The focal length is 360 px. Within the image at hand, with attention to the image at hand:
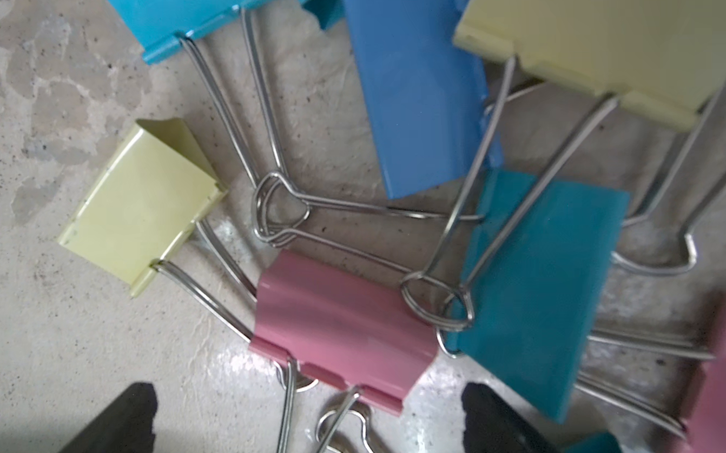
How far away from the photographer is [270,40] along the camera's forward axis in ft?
0.36

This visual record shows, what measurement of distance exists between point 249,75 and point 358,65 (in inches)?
1.82

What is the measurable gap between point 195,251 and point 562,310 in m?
0.11

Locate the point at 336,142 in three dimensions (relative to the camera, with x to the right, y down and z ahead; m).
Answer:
(-0.009, -0.025, 0.115)

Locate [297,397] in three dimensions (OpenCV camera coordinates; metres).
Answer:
(-0.025, 0.058, 0.136)

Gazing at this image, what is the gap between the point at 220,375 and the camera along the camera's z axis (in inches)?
5.46

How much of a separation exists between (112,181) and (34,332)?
100mm

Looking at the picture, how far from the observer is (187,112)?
11.8 cm

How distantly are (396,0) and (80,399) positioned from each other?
0.19 m

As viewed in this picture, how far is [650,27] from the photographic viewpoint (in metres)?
0.08

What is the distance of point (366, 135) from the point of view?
0.11 meters

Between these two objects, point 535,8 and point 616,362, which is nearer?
point 535,8

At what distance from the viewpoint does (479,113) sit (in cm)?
9.5

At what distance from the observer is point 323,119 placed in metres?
0.11

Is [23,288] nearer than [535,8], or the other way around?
[535,8]

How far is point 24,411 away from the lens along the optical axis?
157 millimetres

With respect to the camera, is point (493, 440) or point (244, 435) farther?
point (244, 435)

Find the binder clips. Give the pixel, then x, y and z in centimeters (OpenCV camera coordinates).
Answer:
(342, 328), at (-0.7, 2.8, 11.1)
